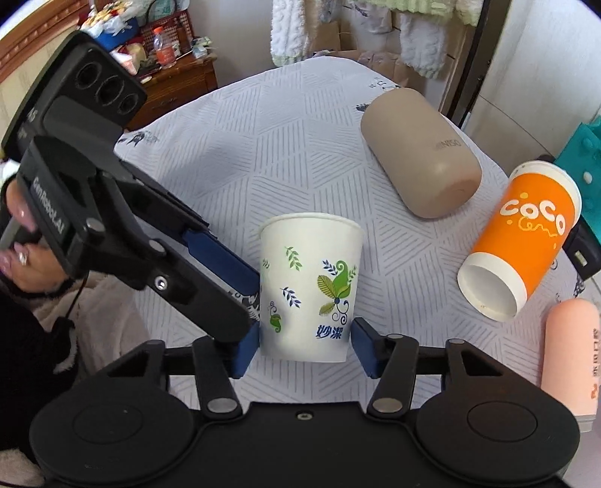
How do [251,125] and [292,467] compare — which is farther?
[251,125]

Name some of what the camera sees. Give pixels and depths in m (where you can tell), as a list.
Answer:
- pink bottle (573,360)
- beige tumbler (420,149): 0.181 m
- orange Coco cup (526,240): 0.150 m

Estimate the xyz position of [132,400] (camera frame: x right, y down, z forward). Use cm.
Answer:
(-4.1, 3.3, 5.2)

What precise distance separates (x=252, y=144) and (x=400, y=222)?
6.65 inches

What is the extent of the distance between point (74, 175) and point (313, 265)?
0.114 meters

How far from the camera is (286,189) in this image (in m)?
0.243

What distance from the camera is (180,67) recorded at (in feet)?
2.380

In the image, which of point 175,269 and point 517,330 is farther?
point 517,330

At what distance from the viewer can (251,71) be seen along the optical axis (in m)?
1.174

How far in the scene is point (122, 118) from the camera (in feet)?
0.426

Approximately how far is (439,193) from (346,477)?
193 mm

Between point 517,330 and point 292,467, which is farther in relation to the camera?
point 517,330

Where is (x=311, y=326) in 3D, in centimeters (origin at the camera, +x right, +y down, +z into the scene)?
(0.4, 2.8, 12.2)

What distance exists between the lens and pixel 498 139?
68.4cm

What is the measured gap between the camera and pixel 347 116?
288 mm

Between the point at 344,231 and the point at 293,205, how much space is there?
10.8cm

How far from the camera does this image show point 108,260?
0.238 feet

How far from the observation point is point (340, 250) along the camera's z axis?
13.4cm
